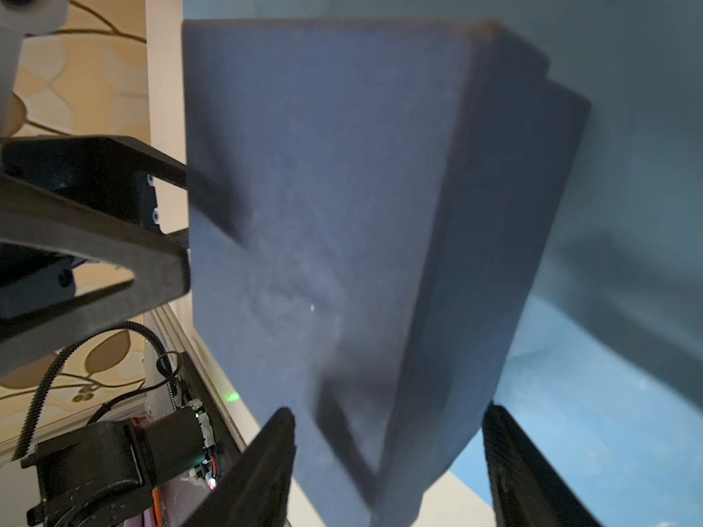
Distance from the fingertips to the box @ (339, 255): two inches.
